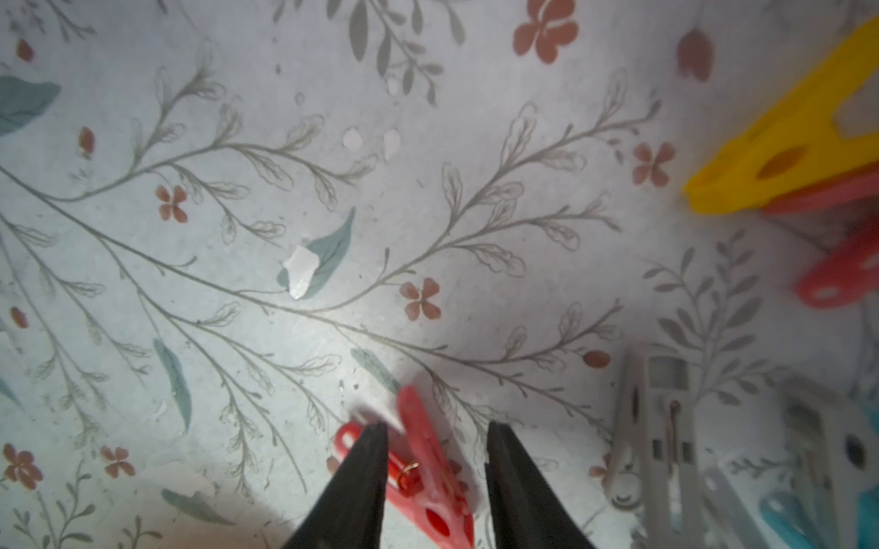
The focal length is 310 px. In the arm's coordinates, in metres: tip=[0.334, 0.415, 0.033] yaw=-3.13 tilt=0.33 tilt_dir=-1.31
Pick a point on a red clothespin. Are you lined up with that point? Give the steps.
Red clothespin: pixel (439, 515)
Where the gripper would land: (440, 418)
Gap right in the picture ≈ 0.001 m
Gap up in the picture ≈ -0.032 m
Picture right, in the arm's axes = (cos(yaw), sin(yaw)) = (cos(-3.13), sin(-3.13)) = (-1.000, -0.012)
Picture up, in the arm's axes = (-sin(yaw), cos(yaw)) = (0.012, -1.000)
Move = gap right × picture right + gap up × picture up = 0.001 × (-1.000, -0.012) + (-0.032) × (0.012, -1.000) = (-0.001, 0.032) m
Goal = tip + move = (0.334, 0.415) + (-0.001, 0.032) = (0.333, 0.447) m
Distance to move = √((-0.001)² + 0.032²) = 0.032 m
Lined up (within 0.02 m)? 0.032 ≥ 0.02, so no
